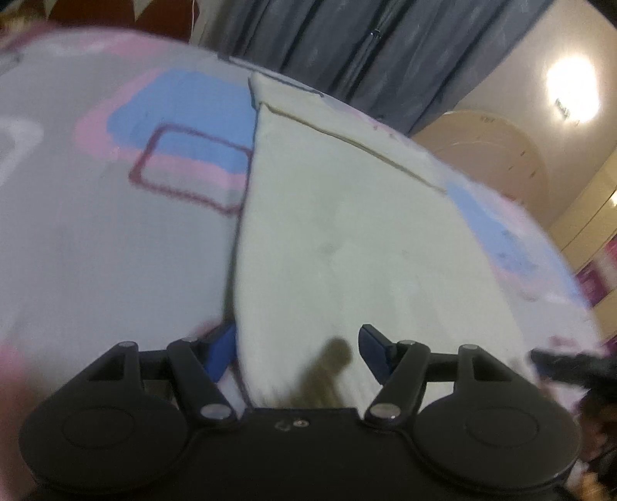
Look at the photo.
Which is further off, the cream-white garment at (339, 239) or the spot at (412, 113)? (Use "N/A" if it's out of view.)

The spot at (412, 113).

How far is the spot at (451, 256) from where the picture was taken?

~34.0 centimetres.

